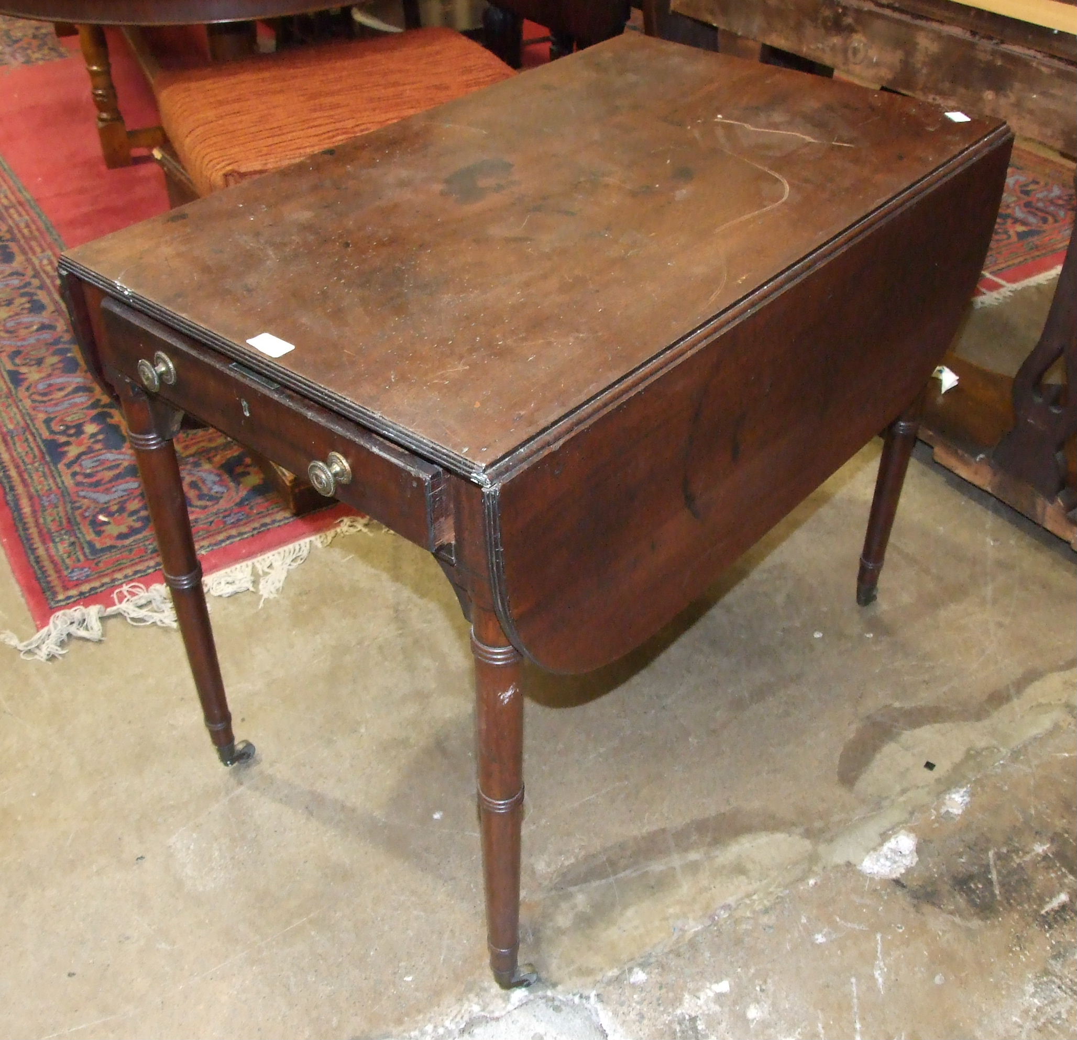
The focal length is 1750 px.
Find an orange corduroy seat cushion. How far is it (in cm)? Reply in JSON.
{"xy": [309, 99], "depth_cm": 219.3}
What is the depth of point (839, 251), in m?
1.52
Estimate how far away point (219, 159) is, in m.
2.06
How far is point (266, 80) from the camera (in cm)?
225.3
